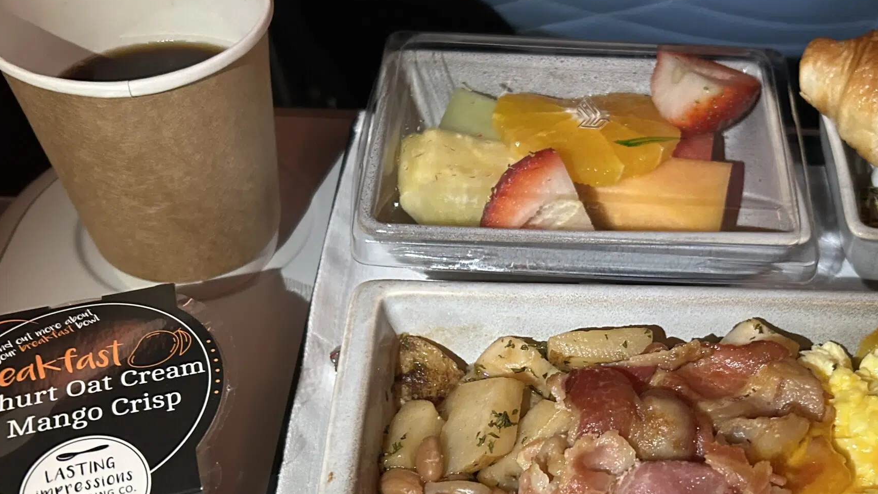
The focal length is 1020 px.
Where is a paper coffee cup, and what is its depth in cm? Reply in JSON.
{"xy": [158, 127], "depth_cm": 24.9}
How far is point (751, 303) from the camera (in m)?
0.273
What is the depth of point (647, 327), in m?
0.276
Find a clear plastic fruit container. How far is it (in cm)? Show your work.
Pixel: (585, 254)
Endpoints: (361, 136), (808, 203)
Size in the image = sqrt((808 - 361)**2 + (203 - 136)**2) = 452 px
True size ~ 13.5 cm
Distance from the camera = focal length * true size / size in the image = 1020 * 13.5 / 452 = 30.5 cm
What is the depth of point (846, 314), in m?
0.273
